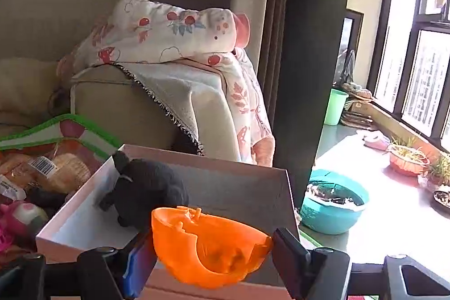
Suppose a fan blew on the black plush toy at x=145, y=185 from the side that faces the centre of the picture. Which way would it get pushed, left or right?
left
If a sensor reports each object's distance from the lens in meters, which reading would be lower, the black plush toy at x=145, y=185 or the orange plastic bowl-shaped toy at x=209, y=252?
the orange plastic bowl-shaped toy
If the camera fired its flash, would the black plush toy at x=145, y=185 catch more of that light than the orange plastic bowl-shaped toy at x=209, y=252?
no
